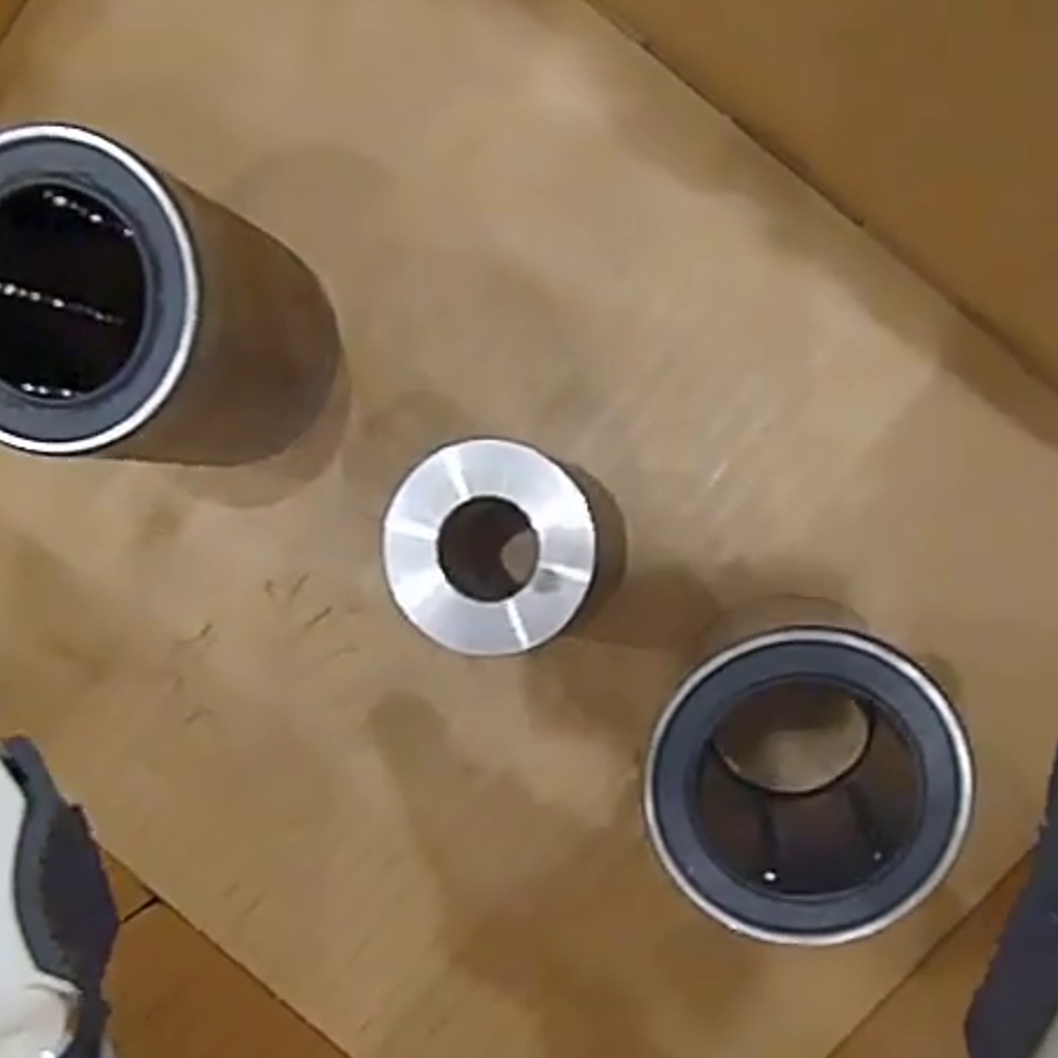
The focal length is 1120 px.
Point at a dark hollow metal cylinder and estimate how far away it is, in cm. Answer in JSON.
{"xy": [80, 303], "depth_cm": 20.4}
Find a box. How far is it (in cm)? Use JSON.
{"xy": [892, 90], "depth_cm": 16.1}
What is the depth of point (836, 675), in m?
0.171
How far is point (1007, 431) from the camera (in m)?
0.227
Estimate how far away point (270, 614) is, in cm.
25.2
